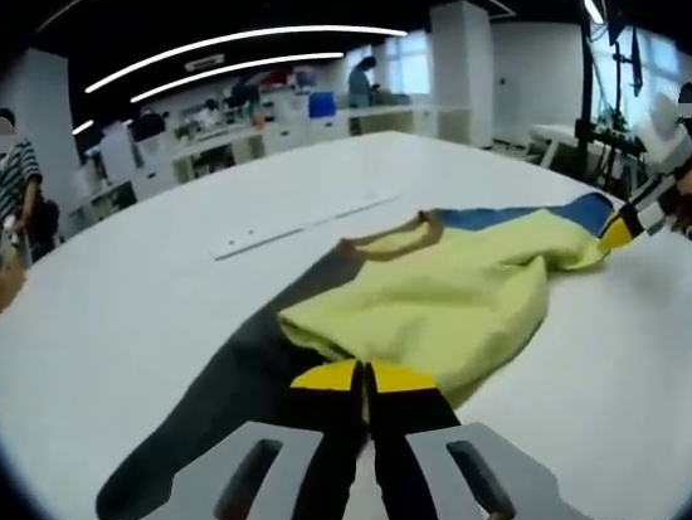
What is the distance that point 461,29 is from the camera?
2481mm

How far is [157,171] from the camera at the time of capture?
1641mm

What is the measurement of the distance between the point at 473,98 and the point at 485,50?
0.917 m

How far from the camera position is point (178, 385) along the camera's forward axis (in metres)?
0.172

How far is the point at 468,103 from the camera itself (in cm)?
310.2

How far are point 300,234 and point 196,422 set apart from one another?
0.267 m

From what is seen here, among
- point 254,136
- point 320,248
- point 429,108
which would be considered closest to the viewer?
point 320,248

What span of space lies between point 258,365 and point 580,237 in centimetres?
34.5

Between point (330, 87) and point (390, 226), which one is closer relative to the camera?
point (390, 226)

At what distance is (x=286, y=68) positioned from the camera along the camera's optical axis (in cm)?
435.3

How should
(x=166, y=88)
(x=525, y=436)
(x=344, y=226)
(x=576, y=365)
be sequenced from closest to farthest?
(x=525, y=436), (x=576, y=365), (x=344, y=226), (x=166, y=88)

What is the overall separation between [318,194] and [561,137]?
6.168ft

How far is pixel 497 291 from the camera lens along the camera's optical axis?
170 mm

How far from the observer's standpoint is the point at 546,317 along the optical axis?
17.8 centimetres

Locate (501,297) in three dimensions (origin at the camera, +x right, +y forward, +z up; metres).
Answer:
(0.110, 0.165, -0.028)

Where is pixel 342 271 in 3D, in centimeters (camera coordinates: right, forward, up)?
(-0.3, 27.4, -1.2)

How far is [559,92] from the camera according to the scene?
2299 millimetres

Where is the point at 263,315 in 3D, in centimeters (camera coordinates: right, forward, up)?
(-7.6, 23.4, -5.1)

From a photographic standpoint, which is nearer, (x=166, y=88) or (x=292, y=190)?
(x=292, y=190)

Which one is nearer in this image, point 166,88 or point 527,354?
point 527,354

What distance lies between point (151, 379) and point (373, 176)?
513 mm

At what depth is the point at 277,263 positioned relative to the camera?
307mm

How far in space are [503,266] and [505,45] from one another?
4.861 metres
